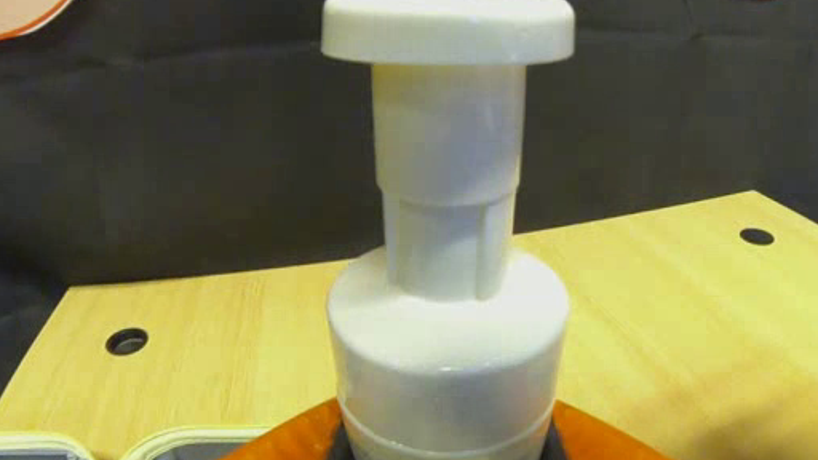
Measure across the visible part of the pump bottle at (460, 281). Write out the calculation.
Actual size ≈ 4.6 cm
Edge pixels: (336, 281), (561, 281)
Size in pixels = 561 - 336 = 225 px
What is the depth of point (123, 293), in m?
0.584
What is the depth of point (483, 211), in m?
0.084
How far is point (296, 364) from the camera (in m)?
0.495
